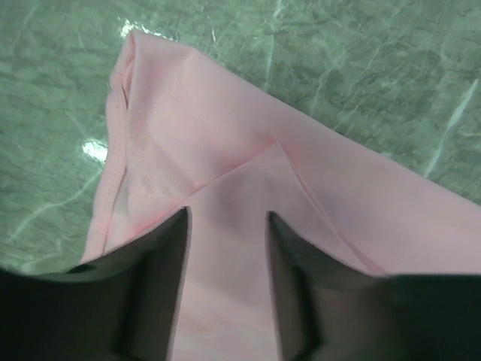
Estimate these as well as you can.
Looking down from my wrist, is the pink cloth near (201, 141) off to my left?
Yes.
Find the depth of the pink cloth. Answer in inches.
7 inches.
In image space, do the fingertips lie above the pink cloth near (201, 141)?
No.
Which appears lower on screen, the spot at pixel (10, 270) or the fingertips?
The spot at pixel (10, 270).
